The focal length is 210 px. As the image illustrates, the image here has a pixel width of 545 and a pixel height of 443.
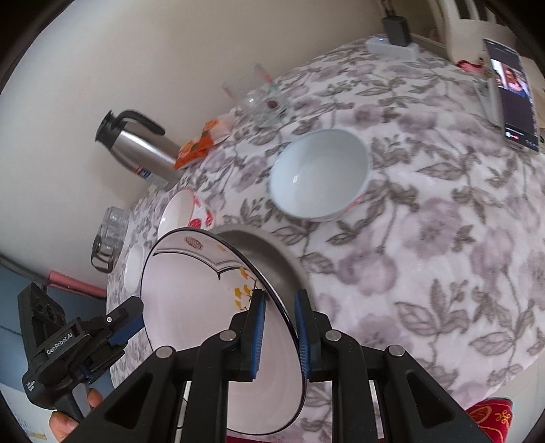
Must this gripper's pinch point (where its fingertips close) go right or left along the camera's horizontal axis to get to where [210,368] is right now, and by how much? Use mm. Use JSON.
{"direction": "left", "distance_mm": 23}

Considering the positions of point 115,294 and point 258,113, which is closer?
point 258,113

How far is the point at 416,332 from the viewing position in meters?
0.149

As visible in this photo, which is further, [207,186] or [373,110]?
[207,186]

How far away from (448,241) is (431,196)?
2.02 inches

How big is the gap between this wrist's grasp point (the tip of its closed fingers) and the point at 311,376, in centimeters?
6.6

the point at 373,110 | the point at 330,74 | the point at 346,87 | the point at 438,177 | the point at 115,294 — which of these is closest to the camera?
the point at 438,177

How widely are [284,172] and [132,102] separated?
1.732ft

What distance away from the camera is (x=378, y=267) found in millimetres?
190

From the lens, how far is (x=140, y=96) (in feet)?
1.242

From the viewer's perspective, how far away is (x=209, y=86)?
0.424 metres

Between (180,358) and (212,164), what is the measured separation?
15.96 inches

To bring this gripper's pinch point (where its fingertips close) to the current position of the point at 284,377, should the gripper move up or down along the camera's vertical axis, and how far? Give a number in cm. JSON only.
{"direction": "down", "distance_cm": 5.5}

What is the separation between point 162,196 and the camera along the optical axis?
526 mm

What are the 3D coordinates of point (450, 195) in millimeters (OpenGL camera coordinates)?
(185, 47, -162)

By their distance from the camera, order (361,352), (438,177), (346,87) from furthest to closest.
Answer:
(346,87)
(438,177)
(361,352)

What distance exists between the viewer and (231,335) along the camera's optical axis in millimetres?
79

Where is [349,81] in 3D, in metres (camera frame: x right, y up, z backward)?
(0.136, 0.293, -0.286)

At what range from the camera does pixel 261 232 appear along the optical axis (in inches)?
8.21

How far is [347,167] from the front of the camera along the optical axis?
0.701ft

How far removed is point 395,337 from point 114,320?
10.08 inches

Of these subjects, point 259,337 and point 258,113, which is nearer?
point 259,337

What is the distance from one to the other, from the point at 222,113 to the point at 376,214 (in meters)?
0.513

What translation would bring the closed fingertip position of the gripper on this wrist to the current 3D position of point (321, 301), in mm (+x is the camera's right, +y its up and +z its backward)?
(46, -28, -82)

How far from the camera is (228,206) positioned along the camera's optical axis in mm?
341

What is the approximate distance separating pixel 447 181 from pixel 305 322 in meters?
0.216

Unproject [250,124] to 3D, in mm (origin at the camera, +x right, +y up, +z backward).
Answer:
(-54, 245, -392)
